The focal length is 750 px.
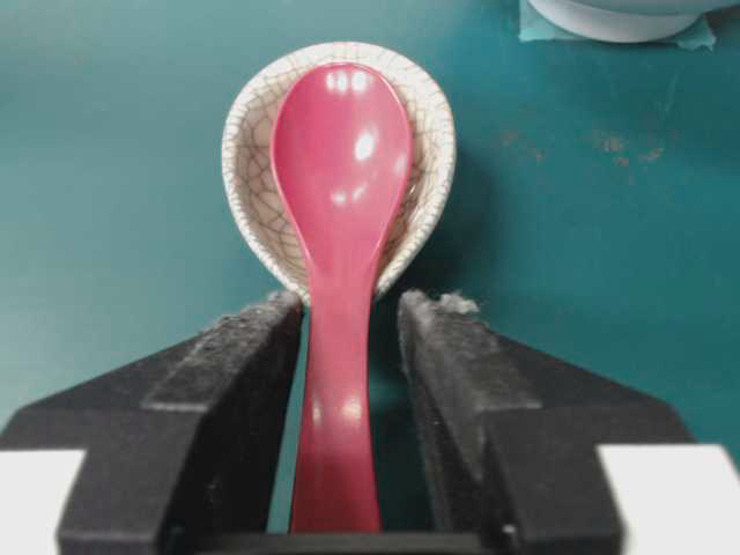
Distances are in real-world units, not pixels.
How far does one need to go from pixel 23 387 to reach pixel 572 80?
193mm

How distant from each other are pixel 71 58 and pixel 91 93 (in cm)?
2.1

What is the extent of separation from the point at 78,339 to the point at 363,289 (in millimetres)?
81

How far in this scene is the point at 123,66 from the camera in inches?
10.40

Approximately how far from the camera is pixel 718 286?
204 millimetres

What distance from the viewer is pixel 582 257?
0.211m

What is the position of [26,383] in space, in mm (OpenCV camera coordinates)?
(-89, 25, 197)

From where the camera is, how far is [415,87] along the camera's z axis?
0.212 m

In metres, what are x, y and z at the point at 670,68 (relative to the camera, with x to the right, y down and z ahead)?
(0.102, -0.074, 0.251)

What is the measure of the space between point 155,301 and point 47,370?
1.30 inches

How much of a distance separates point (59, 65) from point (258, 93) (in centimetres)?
9.7

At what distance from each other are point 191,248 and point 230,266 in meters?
0.014

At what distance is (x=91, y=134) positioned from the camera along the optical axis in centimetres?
24.6

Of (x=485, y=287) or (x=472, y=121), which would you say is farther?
(x=472, y=121)

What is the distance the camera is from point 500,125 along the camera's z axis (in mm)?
240

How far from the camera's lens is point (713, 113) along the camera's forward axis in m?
0.239

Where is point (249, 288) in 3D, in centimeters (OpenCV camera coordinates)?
(-3.3, 0.0, 21.0)

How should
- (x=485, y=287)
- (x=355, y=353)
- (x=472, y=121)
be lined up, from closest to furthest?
(x=355, y=353), (x=485, y=287), (x=472, y=121)

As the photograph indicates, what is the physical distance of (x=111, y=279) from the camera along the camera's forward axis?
0.703 ft

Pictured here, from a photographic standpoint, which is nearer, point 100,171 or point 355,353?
point 355,353

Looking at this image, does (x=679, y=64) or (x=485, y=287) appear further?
(x=679, y=64)

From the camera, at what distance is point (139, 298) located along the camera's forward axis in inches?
8.27

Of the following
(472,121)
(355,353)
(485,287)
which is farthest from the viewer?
(472,121)
